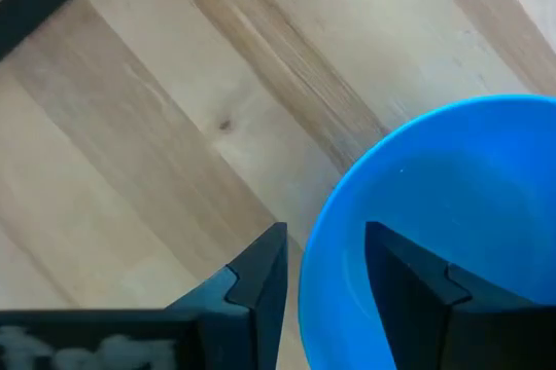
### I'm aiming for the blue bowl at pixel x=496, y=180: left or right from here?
Right

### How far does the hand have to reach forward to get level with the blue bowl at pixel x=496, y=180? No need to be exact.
30 millimeters

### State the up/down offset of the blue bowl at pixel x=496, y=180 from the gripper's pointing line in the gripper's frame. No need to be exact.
Up: 10 millimeters

